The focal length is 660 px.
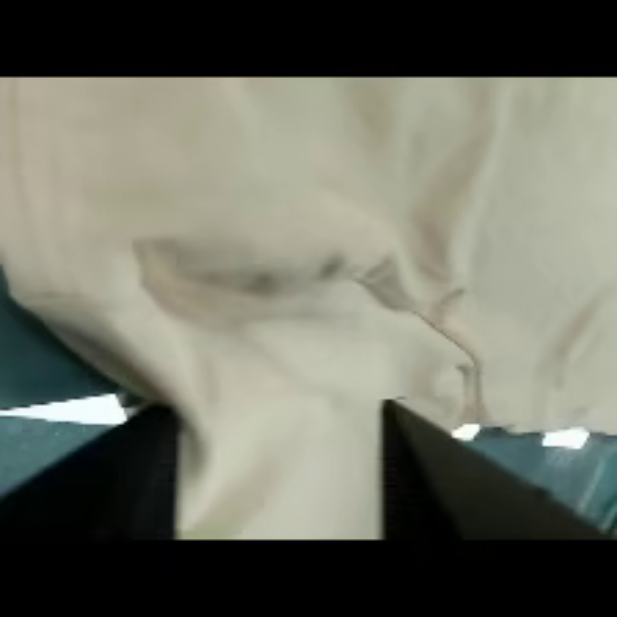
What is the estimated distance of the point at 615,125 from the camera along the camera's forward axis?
0.764ft

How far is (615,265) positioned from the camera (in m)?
0.295

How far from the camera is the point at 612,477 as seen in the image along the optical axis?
1.672 ft
